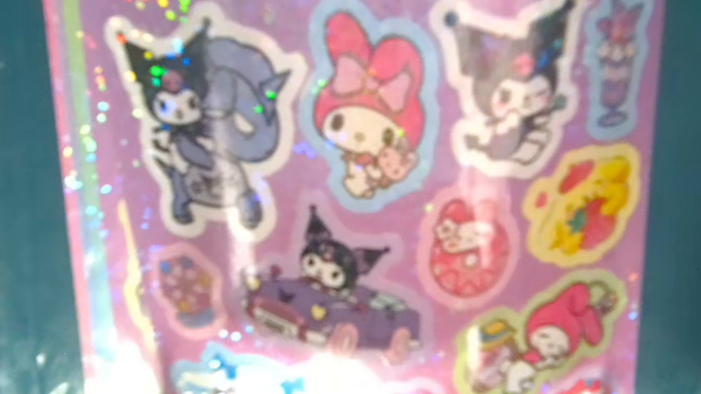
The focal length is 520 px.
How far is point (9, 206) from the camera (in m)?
0.08
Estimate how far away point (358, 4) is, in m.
0.07
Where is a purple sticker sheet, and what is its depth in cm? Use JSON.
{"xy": [356, 158], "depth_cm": 7.4}
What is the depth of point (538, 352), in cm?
8.7
